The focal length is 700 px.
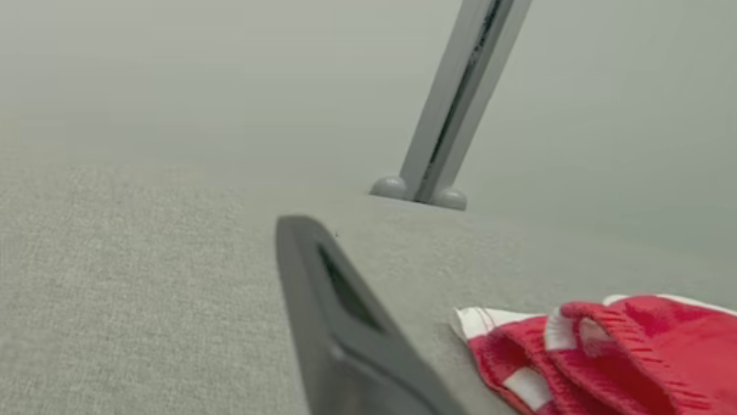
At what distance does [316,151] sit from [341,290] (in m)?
0.79

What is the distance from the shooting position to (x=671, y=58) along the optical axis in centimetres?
89.1

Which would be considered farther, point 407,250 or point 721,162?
point 721,162

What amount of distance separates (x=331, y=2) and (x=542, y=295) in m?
0.46

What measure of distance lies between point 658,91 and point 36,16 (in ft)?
2.33

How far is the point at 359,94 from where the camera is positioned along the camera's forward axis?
33.37 inches

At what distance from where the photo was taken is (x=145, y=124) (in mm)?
818

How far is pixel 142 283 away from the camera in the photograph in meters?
0.34

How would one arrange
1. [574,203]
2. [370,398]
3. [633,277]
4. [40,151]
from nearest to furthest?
[370,398] < [40,151] < [633,277] < [574,203]

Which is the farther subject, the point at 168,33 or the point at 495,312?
the point at 168,33

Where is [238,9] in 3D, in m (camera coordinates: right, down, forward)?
(-0.140, -0.220, 0.773)

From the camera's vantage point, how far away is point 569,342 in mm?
327

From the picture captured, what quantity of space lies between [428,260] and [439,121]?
17.96 inches

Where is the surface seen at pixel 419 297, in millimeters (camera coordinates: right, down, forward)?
(25, 49, 405)

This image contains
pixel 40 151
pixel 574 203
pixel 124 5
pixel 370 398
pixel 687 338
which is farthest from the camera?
pixel 574 203

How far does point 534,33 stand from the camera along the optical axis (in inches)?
33.46

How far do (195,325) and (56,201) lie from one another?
0.448ft

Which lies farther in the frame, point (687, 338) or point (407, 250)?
point (407, 250)

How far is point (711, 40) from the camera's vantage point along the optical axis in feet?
2.91

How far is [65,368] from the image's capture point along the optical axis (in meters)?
0.28

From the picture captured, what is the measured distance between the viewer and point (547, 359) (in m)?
0.33

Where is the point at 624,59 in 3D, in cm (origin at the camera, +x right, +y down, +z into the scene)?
(27.1, -16.4, 88.2)

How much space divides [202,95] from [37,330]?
0.56 metres
